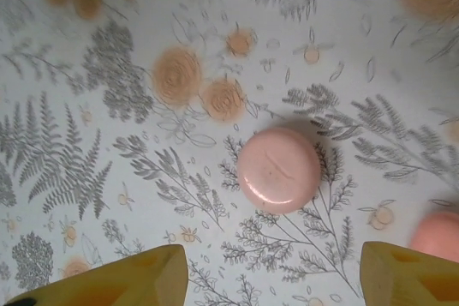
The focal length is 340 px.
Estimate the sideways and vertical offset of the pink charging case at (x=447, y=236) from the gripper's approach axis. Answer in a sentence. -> The gripper should go 8.3 centimeters to the right and 3.9 centimeters down.
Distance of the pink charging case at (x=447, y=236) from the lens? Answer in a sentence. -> The pink charging case at (x=447, y=236) is at a depth of 15.5 centimeters.
